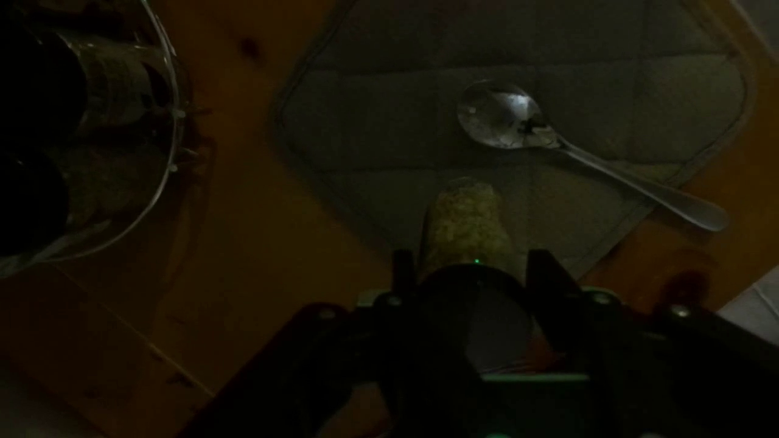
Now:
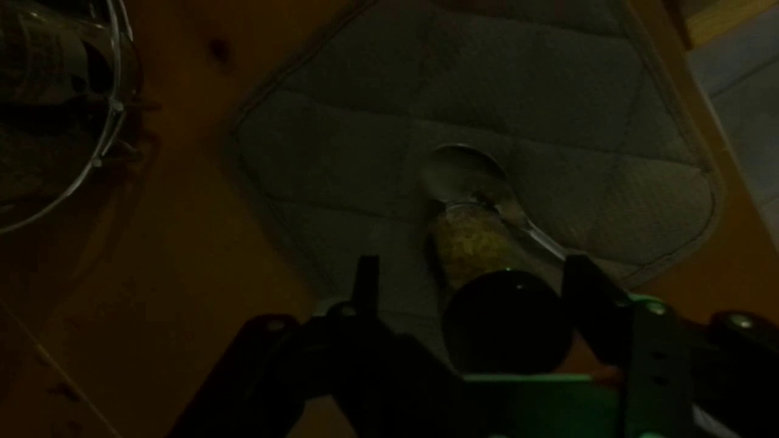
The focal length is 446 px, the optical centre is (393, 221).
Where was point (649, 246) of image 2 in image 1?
[687, 142]
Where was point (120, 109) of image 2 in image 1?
[183, 116]
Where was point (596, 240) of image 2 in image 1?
[634, 147]
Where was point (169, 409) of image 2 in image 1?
hidden
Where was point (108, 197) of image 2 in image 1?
[182, 202]
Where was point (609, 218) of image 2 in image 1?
[642, 122]
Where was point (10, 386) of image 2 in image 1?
[136, 383]
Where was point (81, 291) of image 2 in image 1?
[176, 290]
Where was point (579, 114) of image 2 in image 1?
[594, 28]
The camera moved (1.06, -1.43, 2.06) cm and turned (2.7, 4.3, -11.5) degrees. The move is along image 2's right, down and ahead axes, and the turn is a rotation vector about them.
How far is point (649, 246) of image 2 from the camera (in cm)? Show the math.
Match in image 1: (687, 142)
Lens distortion: small
Without the rotation = (687, 142) rotated by (-2.7, -4.3, 11.5) degrees = (647, 220)
Shift in y = 220 - 246 = -26 px
Pixels from centre = 220 - 221 = -1 px
Depth = (focal length * move down - pixels from centre * move ahead) / shift = (446 * (-1.43) - (-1) * 2.06) / (-26) = (-637.78 - (-2.06)) / (-26) = -635.72 / (-26) = 24.5 cm
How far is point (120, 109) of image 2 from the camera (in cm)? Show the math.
Match in image 1: (183, 116)
Lens distortion: small
Without the rotation = (183, 116) rotated by (-2.7, -4.3, 11.5) degrees = (168, 90)
Shift in x = 168 - 120 = 48 px
Pixels from centre = 168 - 393 = -225 px
Depth = (focal length * move right - pixels from centre * move ahead) / shift = (446 * 1.06 - (-225) * 2.06) / 48 = (472.76 - (-463.5)) / 48 = 936.26 / 48 = 19.5 cm
